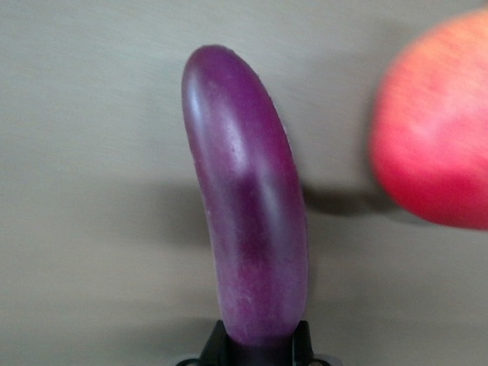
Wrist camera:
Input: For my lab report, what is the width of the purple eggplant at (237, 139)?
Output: 3.3 centimeters
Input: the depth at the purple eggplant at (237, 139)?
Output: 10.2 centimeters
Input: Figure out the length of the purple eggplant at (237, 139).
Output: 10.8 centimeters
